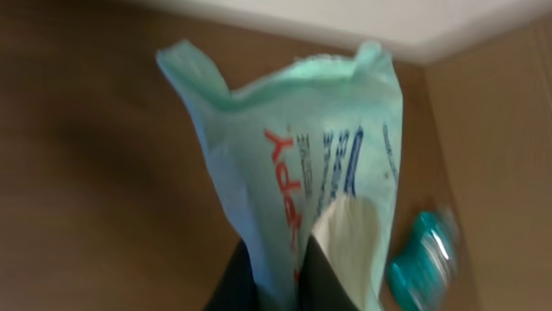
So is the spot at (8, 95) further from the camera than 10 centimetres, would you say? yes
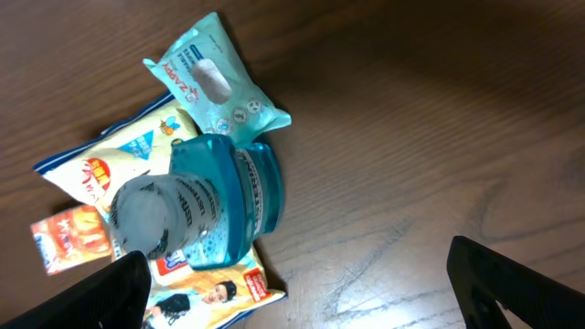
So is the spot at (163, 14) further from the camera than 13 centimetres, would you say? yes
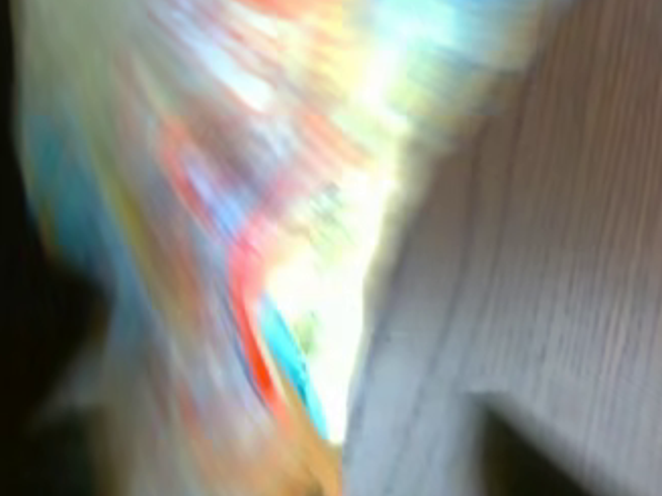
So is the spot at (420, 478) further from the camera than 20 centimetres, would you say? yes
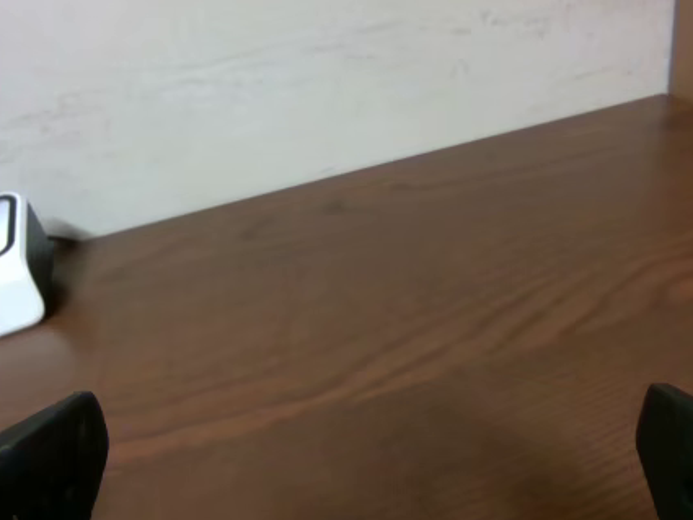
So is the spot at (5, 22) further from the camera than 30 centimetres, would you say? yes
